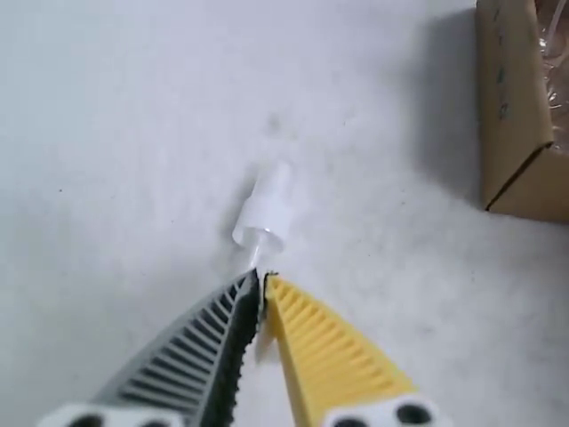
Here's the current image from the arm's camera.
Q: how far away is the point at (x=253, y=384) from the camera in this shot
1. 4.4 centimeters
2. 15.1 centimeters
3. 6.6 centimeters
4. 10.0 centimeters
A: 2.
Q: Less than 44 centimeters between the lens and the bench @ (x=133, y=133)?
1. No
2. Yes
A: 2.
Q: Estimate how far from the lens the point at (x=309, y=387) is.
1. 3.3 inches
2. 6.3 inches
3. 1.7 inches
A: 1.
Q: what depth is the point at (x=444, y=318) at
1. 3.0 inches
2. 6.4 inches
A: 2.
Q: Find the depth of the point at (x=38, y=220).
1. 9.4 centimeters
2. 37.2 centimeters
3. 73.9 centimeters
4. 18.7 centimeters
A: 4.
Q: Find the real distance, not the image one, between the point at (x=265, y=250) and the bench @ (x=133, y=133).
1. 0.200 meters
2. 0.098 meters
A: 2.
